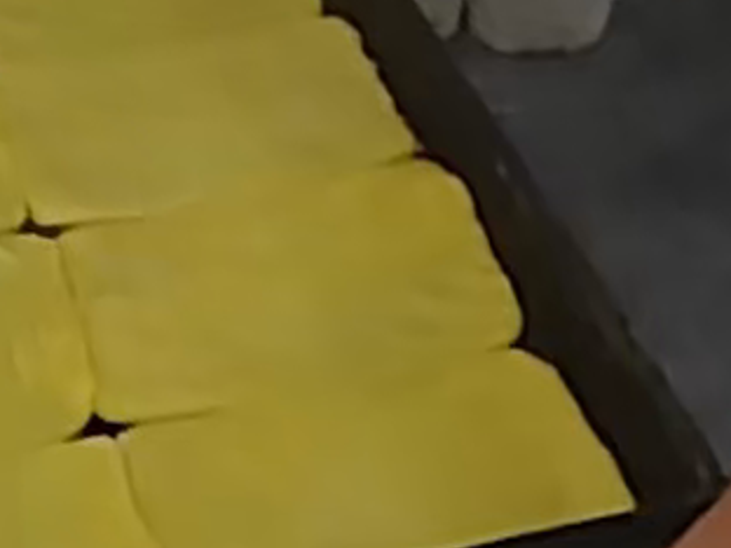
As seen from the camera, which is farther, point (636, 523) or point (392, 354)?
point (392, 354)

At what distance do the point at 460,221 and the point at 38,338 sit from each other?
152 mm

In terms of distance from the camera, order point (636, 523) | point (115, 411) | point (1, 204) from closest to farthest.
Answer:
point (636, 523) → point (115, 411) → point (1, 204)

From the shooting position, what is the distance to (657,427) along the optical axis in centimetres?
51.9

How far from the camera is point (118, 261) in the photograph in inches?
23.37

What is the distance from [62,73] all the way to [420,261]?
0.153 meters

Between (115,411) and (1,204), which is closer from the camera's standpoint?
(115,411)

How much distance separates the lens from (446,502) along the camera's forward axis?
546 millimetres

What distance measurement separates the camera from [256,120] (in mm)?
656

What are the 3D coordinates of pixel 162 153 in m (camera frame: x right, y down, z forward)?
(-0.070, -0.042, 0.634)

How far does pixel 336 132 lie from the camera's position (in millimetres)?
660

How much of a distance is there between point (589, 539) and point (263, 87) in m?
0.247

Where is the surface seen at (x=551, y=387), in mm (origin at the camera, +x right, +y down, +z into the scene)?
(58, 35, 571)

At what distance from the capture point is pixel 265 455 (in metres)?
0.550

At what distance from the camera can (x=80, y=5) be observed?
0.676 metres

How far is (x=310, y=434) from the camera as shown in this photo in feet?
1.826

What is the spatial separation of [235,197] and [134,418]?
0.101 meters

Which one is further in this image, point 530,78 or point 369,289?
point 530,78

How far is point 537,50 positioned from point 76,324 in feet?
5.500

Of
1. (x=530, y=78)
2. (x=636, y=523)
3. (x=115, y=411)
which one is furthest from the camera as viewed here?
(x=530, y=78)

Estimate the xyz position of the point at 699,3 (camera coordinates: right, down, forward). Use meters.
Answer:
(0.407, -0.330, 2.251)

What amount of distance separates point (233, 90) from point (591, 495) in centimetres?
21.6

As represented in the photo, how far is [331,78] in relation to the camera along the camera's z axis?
2.247 feet
